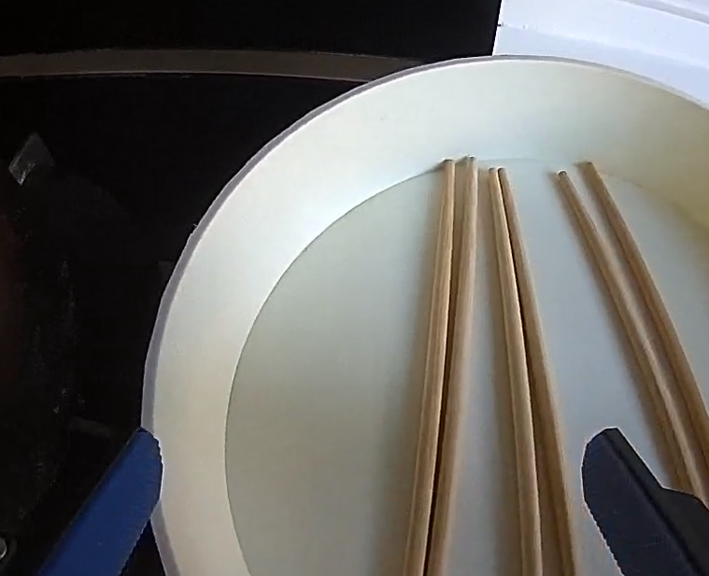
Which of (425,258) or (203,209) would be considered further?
(203,209)

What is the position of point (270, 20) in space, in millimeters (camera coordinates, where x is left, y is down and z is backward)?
(52, -162, -318)

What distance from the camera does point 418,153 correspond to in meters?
0.252

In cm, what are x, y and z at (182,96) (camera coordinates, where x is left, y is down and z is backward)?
(10.9, -11.9, -33.5)

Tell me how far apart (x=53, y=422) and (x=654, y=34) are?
422 mm

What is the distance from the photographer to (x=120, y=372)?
7.52 inches

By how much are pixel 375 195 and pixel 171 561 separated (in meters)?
0.179

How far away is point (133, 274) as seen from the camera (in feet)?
0.712

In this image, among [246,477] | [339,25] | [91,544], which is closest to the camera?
[91,544]

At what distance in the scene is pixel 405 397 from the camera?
0.695 ft

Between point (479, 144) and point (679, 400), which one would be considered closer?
point (679, 400)

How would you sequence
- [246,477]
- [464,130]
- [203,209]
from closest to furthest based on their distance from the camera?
[246,477]
[464,130]
[203,209]

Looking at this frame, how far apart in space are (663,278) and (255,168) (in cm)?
18.4

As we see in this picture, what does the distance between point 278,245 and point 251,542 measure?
0.115m

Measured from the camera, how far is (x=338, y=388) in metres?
0.215

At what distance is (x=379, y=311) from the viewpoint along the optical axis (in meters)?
0.230

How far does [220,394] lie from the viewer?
20.5 cm

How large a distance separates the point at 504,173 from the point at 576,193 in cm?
3.6

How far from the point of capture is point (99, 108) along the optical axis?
336mm

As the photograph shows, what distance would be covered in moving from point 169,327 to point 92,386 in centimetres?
4.6

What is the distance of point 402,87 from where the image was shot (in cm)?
22.1

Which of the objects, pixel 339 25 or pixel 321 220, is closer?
pixel 321 220

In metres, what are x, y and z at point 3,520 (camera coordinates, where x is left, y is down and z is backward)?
(0.103, 0.068, -0.135)
